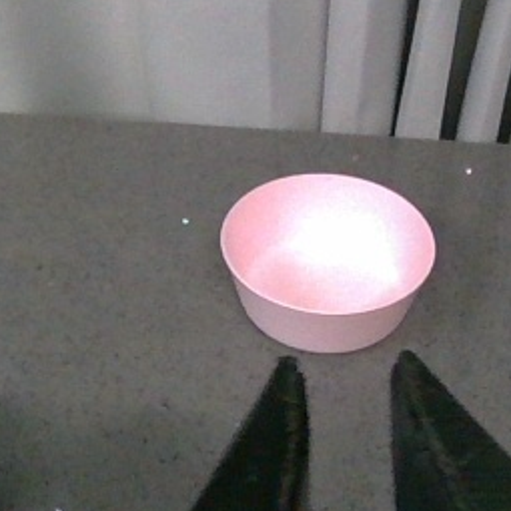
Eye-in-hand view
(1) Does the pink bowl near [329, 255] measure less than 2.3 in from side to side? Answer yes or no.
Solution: No
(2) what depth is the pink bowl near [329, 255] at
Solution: Approximately 49.4 cm
